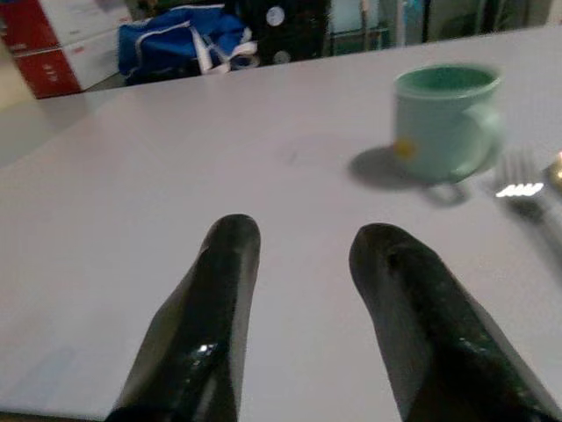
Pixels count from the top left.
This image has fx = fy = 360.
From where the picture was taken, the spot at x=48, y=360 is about 219 millimeters away.
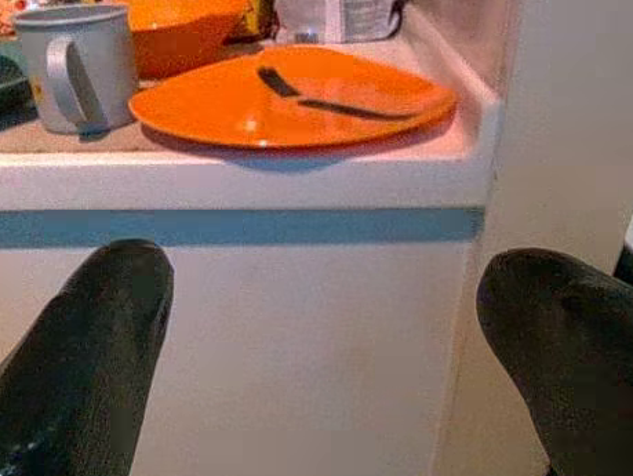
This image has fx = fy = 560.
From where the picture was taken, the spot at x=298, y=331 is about 417 millimeters away.
